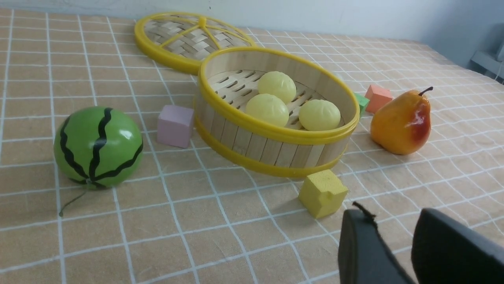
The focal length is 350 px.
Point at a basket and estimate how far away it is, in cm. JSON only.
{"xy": [275, 145], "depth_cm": 40.3}
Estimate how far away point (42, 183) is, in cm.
33.9
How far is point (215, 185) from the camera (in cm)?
39.1
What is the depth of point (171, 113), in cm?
41.5
